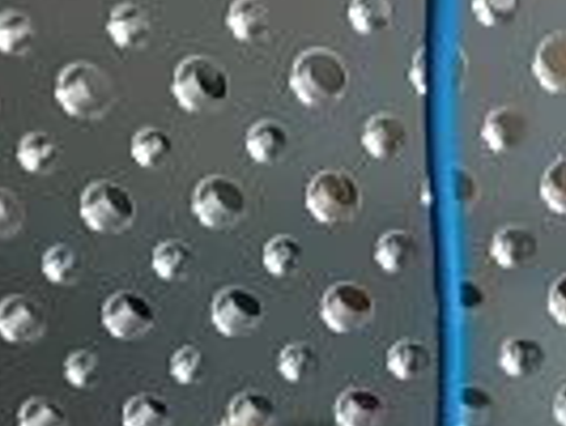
How far would I have to move to get from the surface at [163, 125] to the surface at [168, 227] in a straight line, in cm? Roughly is fine. Answer in JSON.

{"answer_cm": 2}

If I'm looking through this camera, how far away is the surface at [423, 232], in cm? Roughly is fine. Answer in JSON.

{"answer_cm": 22}

Q: distance between the surface at [423, 232] and the surface at [231, 134], in cm? Roughly is fine. Answer in JSON.

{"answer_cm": 4}

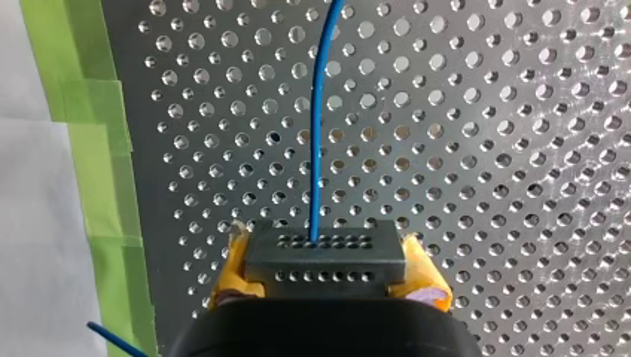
How far would I have to move to get from the surface at [475, 49] to the connector @ [325, 253] in a straight line, in cm? Roughly is fine. Answer in JSON.

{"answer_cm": 19}

If I'm looking through this camera, how far away is the green tape @ [104, 149], in cm? Roughly is fine. Answer in JSON.

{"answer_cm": 29}

Q: distance between the green tape @ [104, 149] and the perforated table @ [523, 149], in cm? Roughly is fine. Answer in JSON.

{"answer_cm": 26}

